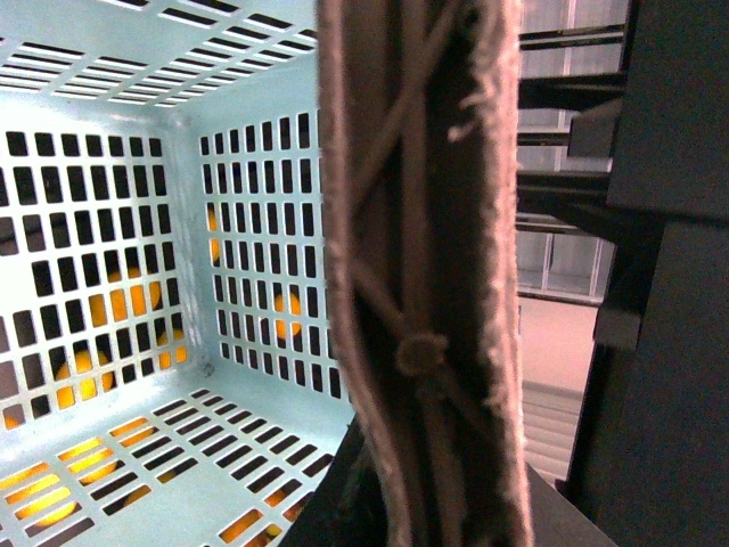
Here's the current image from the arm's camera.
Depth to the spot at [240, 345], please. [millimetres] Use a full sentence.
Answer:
The scene depth at the spot at [240, 345] is 340 mm.
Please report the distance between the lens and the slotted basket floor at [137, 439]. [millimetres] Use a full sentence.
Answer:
The distance between the lens and the slotted basket floor at [137, 439] is 294 mm.
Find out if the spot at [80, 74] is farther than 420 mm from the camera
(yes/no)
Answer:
no
